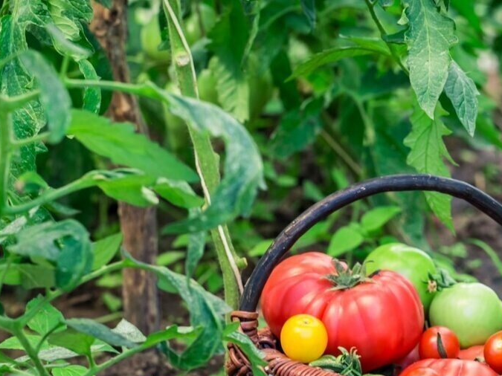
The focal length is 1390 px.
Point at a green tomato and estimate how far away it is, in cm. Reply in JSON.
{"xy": [468, 312], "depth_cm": 108.0}
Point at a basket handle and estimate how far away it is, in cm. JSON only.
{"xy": [384, 187], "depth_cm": 99.6}
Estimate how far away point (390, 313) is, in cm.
101.7
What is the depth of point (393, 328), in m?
1.02
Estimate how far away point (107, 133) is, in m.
0.80
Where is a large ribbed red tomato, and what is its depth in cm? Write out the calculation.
Pixel: (346, 306)
Edge pixels: (269, 279), (419, 331)
Size in pixels = sqrt((419 - 269)^2 + (331 - 279)^2) = 159 px
Physical size: about 11.8 cm
Depth = focal length * physical size / size in pixels = 1390 * 11.8 / 159 = 103.2 cm
